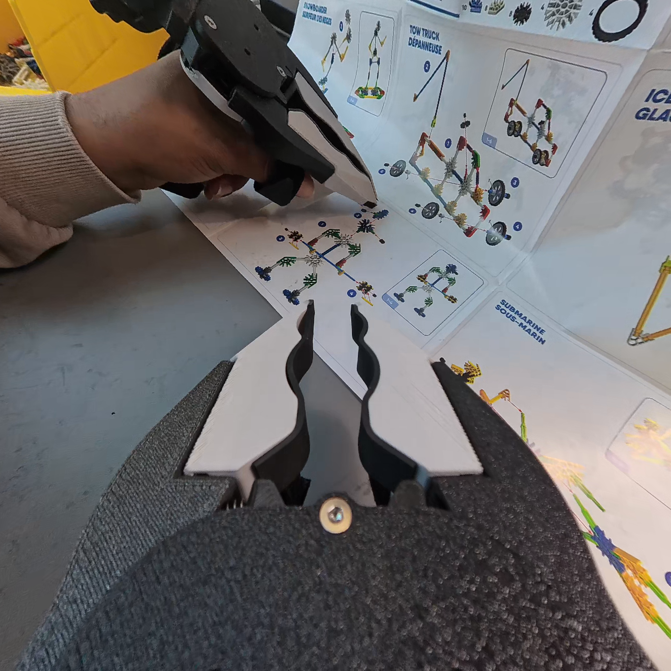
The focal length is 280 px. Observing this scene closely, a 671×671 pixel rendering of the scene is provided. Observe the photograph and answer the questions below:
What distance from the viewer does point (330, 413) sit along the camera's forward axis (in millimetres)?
173

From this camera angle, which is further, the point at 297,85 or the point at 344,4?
the point at 344,4

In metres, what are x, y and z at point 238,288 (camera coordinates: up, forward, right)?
(0.035, 0.210, -0.073)

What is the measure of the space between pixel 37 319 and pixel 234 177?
0.167 metres

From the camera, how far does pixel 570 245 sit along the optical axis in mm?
188

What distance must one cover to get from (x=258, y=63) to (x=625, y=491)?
1.032 ft

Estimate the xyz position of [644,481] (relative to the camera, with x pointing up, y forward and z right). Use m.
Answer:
(-0.084, 0.161, 0.177)

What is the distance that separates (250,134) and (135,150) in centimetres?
7.5

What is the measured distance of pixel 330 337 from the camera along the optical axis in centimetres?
19.6

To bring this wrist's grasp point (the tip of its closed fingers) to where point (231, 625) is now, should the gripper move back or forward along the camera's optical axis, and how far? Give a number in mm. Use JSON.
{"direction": "back", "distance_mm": 113}

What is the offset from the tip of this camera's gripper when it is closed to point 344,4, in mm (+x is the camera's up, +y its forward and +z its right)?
(298, 113, 9)

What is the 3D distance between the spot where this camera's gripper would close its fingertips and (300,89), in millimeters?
155

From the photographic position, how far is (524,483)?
6.1 cm

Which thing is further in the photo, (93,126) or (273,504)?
(93,126)

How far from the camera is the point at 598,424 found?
6.88 inches

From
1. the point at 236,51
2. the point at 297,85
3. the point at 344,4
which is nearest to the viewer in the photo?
the point at 236,51

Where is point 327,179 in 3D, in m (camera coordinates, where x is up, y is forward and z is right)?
(0.109, 0.197, -0.006)

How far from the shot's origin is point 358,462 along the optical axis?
0.161 m

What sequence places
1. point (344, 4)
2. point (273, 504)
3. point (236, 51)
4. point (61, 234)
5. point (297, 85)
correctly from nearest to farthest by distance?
point (273, 504), point (236, 51), point (297, 85), point (61, 234), point (344, 4)

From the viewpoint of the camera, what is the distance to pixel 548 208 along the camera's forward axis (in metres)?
0.188

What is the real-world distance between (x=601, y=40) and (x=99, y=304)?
32.1cm

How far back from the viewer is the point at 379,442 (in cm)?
6.9

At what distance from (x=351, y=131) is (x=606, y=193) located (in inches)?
9.07

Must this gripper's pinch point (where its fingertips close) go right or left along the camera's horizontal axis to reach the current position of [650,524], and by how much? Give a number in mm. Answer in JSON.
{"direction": "right", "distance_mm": 170}

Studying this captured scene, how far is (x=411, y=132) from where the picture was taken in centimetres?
25.9

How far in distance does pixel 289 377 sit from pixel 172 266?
0.181 meters

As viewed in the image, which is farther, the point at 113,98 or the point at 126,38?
the point at 126,38
